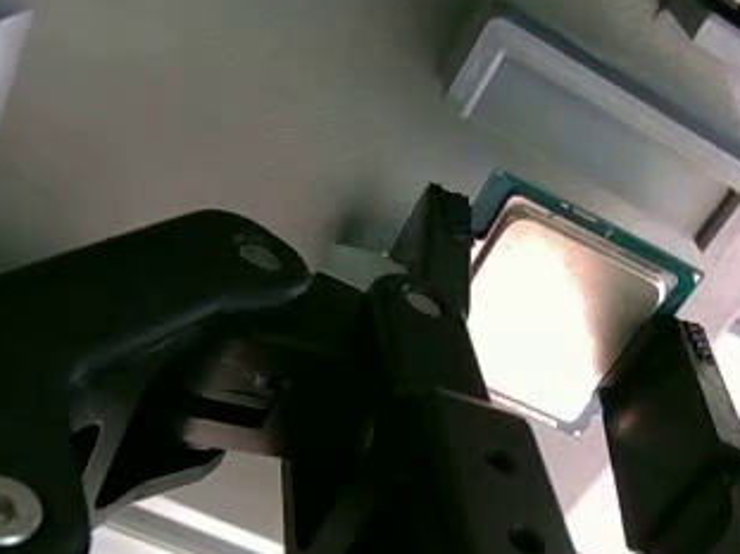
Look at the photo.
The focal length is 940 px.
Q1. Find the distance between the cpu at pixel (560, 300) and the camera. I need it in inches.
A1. 5.8 inches

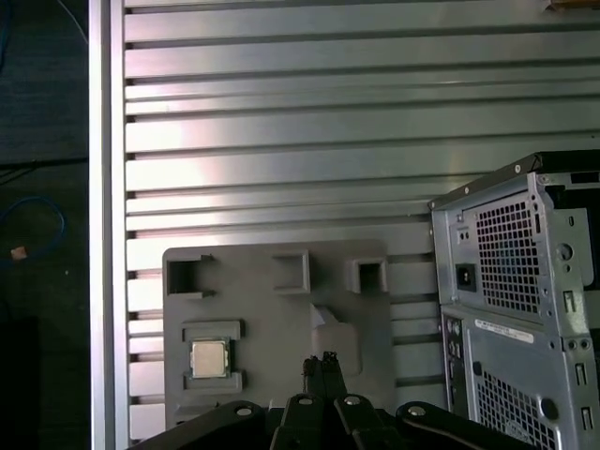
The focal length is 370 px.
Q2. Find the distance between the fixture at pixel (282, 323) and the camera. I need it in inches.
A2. 14.0 inches

